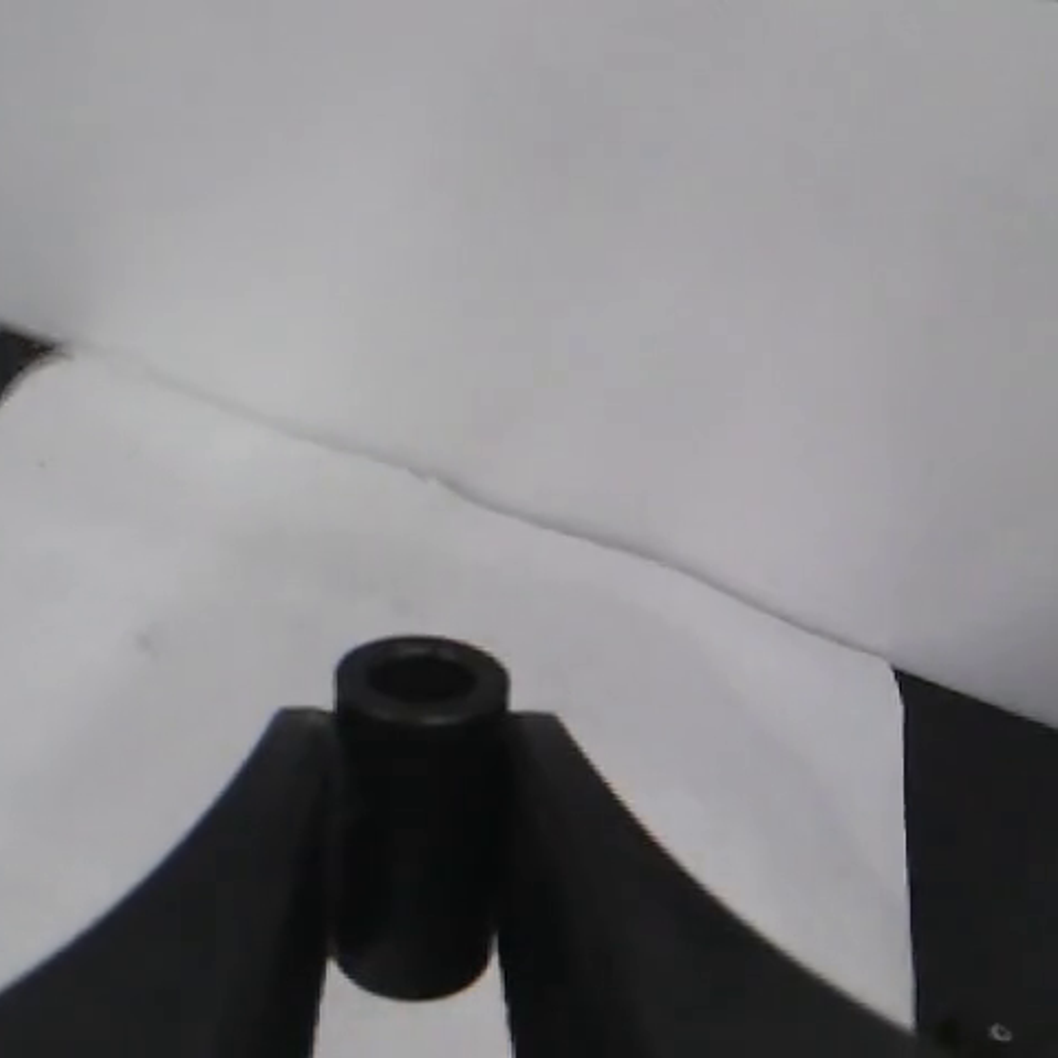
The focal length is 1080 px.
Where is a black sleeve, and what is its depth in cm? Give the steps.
Pixel: (419, 884)
Edge pixels: (424, 638), (424, 999)
Span in the image = 999 - 638 = 361 px
Actual span ≈ 3.6 cm
Distance from the camera = focal length · actual span / span in the image = 1080 · 3.6 / 361 = 10.8 cm
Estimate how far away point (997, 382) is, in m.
0.559
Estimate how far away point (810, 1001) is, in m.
0.067
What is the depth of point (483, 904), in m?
0.110
